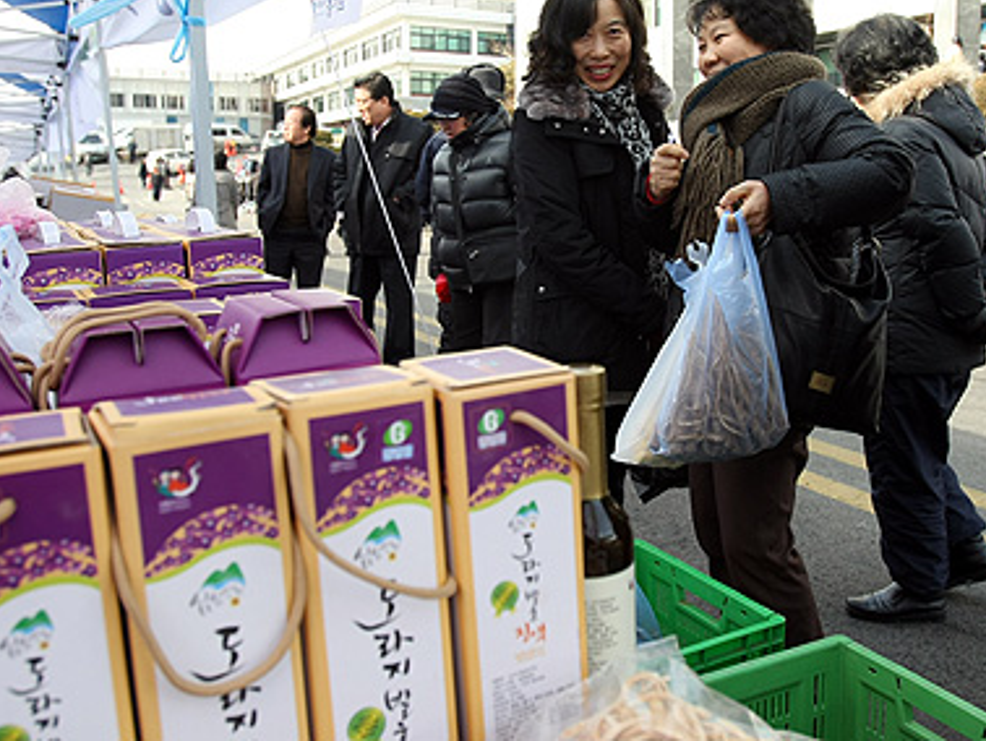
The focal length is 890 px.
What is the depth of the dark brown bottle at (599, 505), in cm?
109.4
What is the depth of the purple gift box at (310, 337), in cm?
113.2
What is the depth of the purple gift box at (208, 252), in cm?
248.1
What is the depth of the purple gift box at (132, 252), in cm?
242.0
